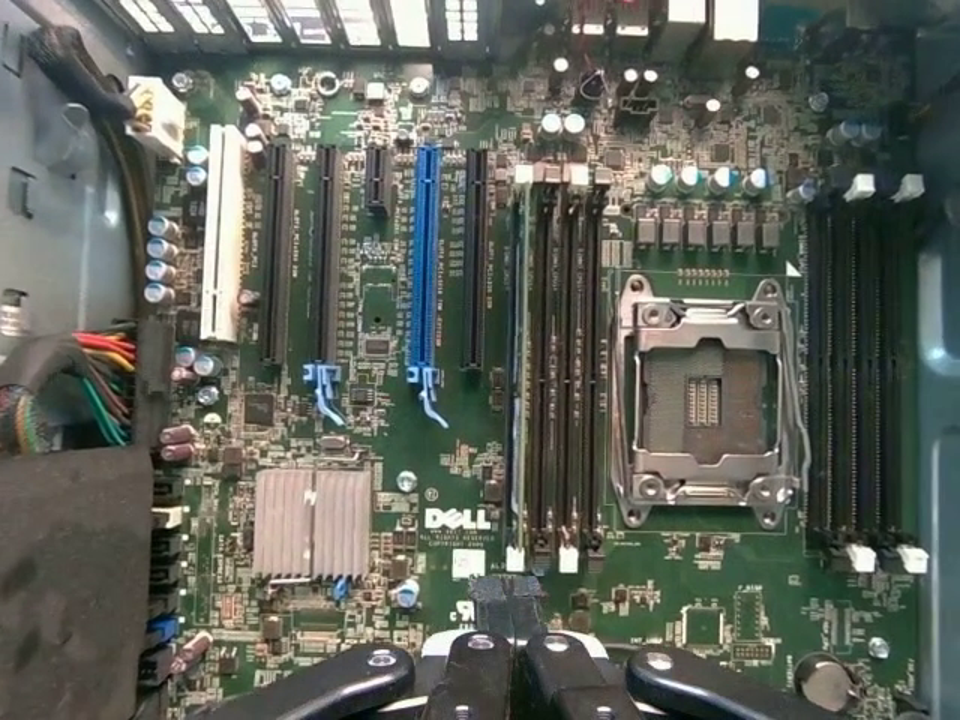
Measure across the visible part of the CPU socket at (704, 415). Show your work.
True size ≈ 8.4 cm
Opposite edges: (703, 504), (706, 300)
Size in the image = √((706 − 703)² + (504 − 300)²) = 204 px
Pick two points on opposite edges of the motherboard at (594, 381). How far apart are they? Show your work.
True size ≈ 30.4 cm
Opposite edges: (175, 383), (908, 380)
Size in the image = √((908 − 175)² + (383 − 380)²) = 733 px
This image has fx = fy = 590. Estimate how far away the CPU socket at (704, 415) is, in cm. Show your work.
Distance from the camera = focal length × true size / size in the image = 590 × 8.4 / 204 = 24.3 cm
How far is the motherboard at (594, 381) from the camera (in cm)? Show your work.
Distance from the camera = focal length × true size / size in the image = 590 × 30.4 / 733 = 24.5 cm
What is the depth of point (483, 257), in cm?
24.4
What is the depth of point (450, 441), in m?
0.245
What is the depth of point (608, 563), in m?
0.243
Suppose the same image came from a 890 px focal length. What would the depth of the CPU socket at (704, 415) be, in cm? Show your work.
Distance from the camera = focal length × true size / size in the image = 890 × 8.4 / 204 = 36.6 cm
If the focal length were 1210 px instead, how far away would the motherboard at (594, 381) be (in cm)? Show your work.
Distance from the camera = focal length × true size / size in the image = 1210 × 30.4 / 733 = 50.2 cm
